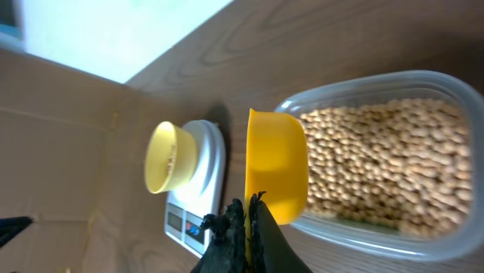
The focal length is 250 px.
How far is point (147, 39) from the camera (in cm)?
70.8
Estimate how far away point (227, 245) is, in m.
0.069
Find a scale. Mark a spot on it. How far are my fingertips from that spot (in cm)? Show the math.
Where the fingertips would meet: pixel (239, 225), depth ≈ 9.5 cm
Scale: pixel (193, 200), depth ≈ 41.1 cm
Forward = object depth − fingertip depth = 41.1 − 9.5 = 31.6 cm
Right of the fingertips ≈ -7.6 cm
Down from the fingertips ≈ 7.4 cm
Straight-line distance = √(forward² + right² + down²) = √(31.6² + (-7.6)² + 7.4²) = 33.3 cm
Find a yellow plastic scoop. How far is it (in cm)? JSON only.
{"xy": [276, 171], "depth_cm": 11.9}
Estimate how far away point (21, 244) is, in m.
0.875
